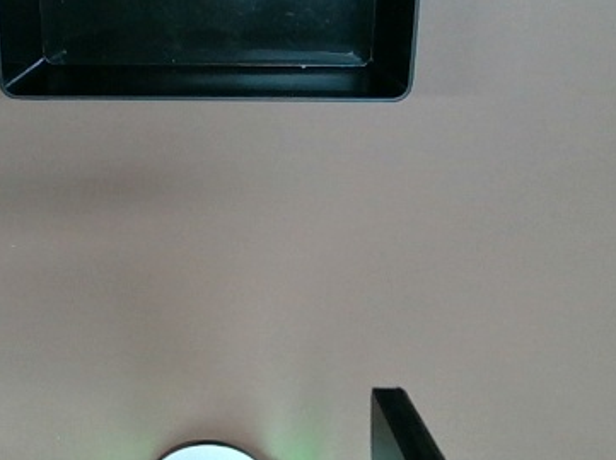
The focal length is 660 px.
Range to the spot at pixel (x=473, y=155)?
The depth is 66cm.
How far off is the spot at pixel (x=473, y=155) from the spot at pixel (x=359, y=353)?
It's about 24cm.
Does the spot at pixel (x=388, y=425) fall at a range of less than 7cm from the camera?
No
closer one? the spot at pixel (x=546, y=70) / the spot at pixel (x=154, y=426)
Pretty sure it's the spot at pixel (x=546, y=70).
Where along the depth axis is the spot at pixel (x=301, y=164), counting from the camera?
64cm from the camera.
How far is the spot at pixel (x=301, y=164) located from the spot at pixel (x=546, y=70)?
About 24cm, straight-line.
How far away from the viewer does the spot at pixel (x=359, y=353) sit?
The spot at pixel (x=359, y=353) sits about 73cm away.
